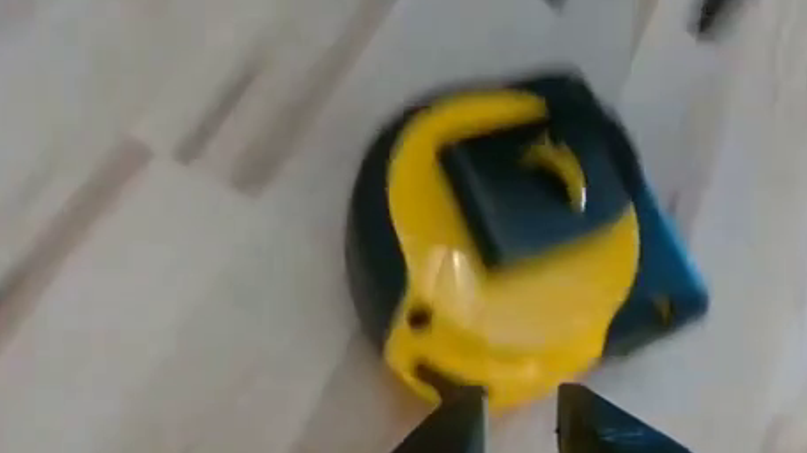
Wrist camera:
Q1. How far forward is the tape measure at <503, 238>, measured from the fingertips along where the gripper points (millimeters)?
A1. 23

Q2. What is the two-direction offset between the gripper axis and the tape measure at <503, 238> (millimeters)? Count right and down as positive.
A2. [-4, -27]

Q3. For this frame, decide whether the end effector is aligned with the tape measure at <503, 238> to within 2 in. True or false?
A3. True.

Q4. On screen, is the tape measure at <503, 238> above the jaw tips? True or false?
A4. True.

